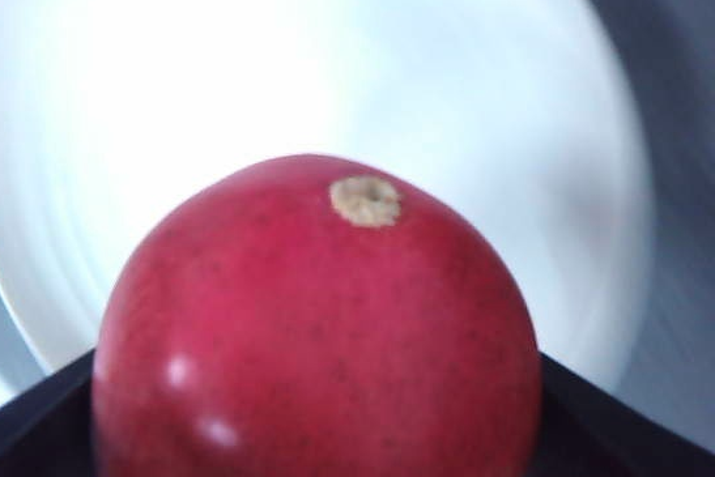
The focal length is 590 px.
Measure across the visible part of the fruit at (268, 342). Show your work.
Physical size ≈ 6.5 cm
Edge pixels: (99, 342), (535, 342)
Apparent size = 535 - 99 = 436 px
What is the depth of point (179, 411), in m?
0.08
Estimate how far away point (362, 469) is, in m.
0.07
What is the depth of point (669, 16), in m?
0.15
